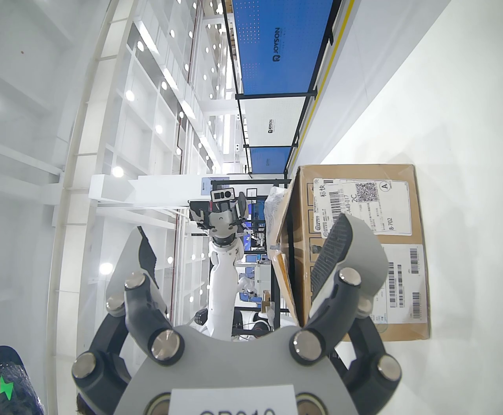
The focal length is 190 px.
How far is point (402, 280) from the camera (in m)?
0.234
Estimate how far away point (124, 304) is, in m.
0.073
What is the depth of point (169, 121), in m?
5.105
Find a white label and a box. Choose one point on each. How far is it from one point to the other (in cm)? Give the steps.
White label: at (401, 302), depth ≈ 23.0 cm
Box: at (379, 195), depth ≈ 25.1 cm
Gap across the image ≈ 13.5 cm
Depth gap = 25.1 - 23.0 = 2.1 cm
Distance = √(gap across the image² + depth gap²) = √(13.5² + 2.1²) = 13.7 cm
